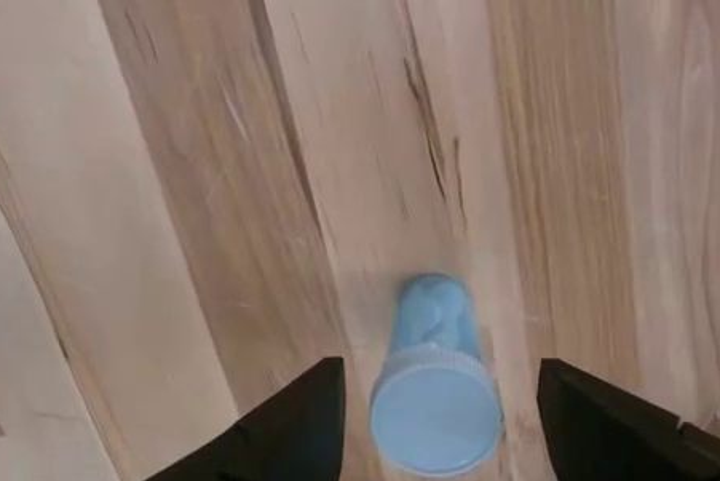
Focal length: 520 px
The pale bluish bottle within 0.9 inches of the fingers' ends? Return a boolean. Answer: True
